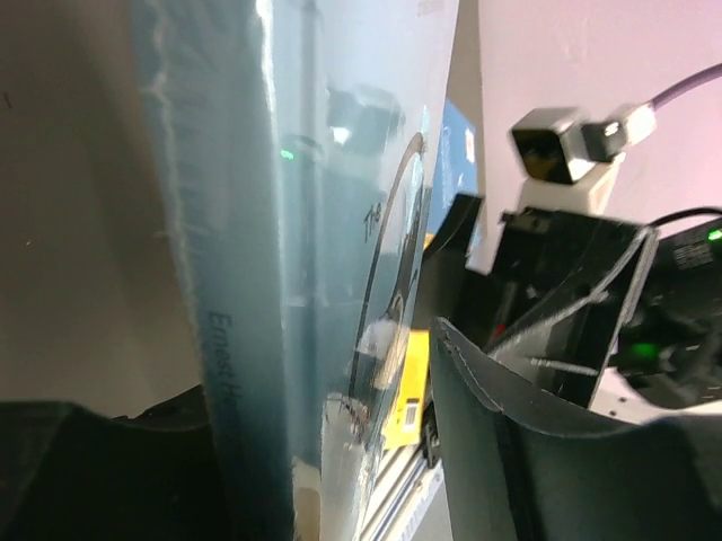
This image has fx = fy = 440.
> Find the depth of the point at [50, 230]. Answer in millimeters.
Approximately 168 mm.
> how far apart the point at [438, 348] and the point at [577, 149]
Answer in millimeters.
Approximately 186 mm.
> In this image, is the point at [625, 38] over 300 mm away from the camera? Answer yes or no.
Yes.
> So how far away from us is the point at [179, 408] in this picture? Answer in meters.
Approximately 0.075 m.
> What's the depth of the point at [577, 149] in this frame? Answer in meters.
Approximately 0.255 m.
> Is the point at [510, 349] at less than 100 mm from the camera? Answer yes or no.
No.
